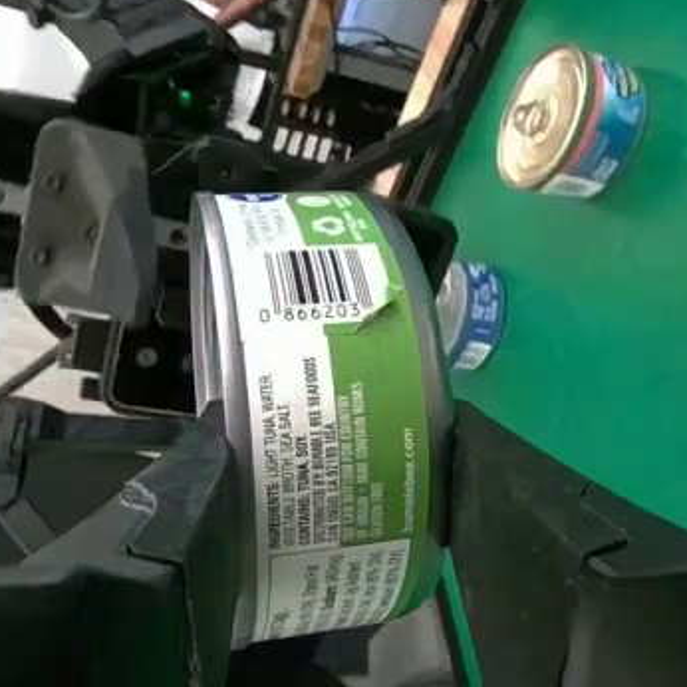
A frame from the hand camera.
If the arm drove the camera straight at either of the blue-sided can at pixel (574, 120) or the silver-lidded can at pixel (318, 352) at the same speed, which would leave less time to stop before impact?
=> The silver-lidded can
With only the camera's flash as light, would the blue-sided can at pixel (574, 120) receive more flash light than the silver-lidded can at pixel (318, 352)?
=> No
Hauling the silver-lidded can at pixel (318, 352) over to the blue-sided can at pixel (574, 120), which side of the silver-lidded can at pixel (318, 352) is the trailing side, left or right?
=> Left
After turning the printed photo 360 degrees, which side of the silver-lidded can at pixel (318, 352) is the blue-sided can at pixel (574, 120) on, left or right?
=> Right
